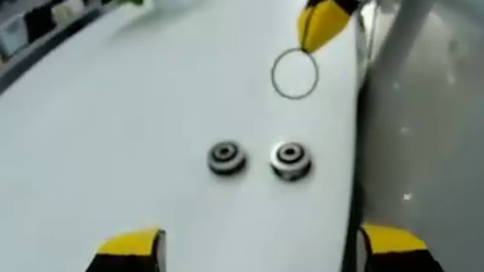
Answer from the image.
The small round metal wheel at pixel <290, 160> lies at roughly 0.27 meters from the camera.
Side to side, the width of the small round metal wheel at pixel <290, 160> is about 0.04 meters.
